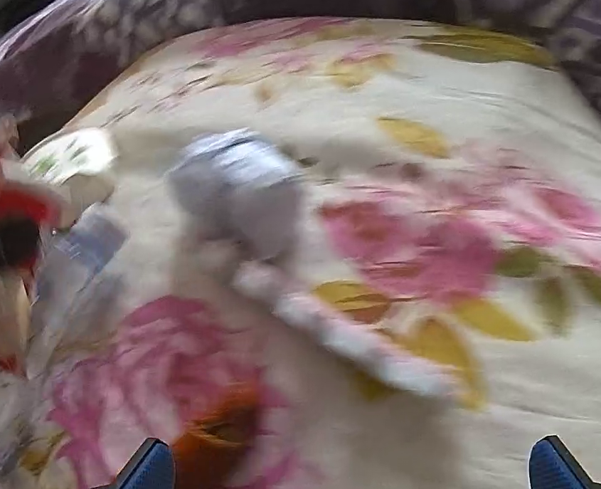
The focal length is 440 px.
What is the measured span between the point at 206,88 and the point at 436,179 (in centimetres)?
21.3

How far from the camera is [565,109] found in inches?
9.48

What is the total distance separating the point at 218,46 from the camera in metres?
0.404

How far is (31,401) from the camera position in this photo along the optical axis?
0.221m

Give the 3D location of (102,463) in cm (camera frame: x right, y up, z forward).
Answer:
(-10.1, -10.1, 18.0)

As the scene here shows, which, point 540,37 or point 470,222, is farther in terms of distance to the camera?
point 540,37

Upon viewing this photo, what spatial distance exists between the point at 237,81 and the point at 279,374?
0.240 metres

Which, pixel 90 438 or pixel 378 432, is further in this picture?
pixel 90 438

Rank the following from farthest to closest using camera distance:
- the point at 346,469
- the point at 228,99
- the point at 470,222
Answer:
the point at 228,99, the point at 470,222, the point at 346,469

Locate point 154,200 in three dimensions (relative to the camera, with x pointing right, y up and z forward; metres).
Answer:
(-0.098, 0.032, 0.283)

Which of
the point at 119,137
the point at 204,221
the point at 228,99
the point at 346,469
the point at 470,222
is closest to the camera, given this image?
the point at 346,469

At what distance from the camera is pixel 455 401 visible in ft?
0.480

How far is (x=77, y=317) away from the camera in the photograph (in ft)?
0.806

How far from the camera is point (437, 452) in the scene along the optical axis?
13.8cm

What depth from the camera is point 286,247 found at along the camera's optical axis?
0.213 metres

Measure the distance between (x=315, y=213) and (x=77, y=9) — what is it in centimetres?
66.0

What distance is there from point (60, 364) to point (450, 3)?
409 millimetres

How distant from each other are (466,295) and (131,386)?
0.165 metres

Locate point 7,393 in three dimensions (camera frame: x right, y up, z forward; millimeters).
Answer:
(-200, -87, 233)

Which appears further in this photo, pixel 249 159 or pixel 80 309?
pixel 80 309

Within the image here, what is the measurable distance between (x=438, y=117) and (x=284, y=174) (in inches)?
4.07

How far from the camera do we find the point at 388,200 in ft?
0.697

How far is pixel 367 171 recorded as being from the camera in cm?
22.9
